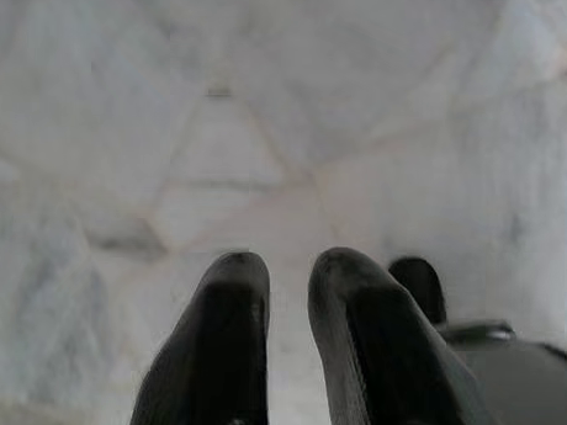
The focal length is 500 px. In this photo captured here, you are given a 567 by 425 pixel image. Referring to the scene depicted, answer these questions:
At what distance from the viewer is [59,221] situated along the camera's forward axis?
721 mm

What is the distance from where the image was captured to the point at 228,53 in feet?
2.317

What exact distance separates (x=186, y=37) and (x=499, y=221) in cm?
49.2

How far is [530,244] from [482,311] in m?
0.103

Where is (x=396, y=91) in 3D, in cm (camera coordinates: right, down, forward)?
(14.7, -15.8, 67.9)

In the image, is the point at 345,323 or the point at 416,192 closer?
the point at 345,323

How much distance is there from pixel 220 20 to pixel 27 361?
0.565 m

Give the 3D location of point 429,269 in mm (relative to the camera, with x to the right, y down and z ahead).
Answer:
(186, 73, 652)

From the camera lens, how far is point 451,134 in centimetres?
66.8

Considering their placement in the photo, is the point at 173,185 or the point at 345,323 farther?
the point at 173,185

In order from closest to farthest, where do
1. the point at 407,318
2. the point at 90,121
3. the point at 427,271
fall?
the point at 407,318 < the point at 427,271 < the point at 90,121

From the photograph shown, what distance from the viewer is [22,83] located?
79.5cm

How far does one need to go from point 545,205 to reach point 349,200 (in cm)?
24.4

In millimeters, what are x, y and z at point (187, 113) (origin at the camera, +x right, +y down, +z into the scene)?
(-135, -138, 705)

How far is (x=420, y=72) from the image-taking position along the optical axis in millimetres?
678

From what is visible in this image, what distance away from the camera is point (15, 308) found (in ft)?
2.348

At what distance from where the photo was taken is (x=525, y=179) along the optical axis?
0.658 metres

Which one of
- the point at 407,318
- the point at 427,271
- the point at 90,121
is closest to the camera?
the point at 407,318

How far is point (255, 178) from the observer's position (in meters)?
0.687

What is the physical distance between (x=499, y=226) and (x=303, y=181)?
10.06 inches

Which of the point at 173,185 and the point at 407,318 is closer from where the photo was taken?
the point at 407,318

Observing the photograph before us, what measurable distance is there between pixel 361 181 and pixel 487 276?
0.654 feet

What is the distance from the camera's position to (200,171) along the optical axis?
69.6 cm
